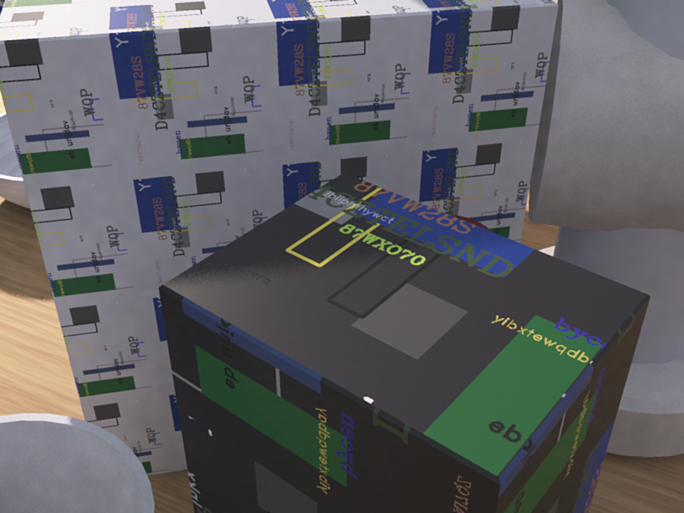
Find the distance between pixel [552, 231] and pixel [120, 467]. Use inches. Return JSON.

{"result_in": 13.5}

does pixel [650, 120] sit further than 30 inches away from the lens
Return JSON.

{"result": false}

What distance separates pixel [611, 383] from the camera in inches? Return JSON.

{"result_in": 7.6}

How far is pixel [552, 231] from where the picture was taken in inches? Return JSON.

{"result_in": 20.1}

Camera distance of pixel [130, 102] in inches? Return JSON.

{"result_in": 10.0}

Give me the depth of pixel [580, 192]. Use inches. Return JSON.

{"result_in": 12.2}

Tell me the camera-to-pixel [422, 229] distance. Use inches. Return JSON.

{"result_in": 8.3}

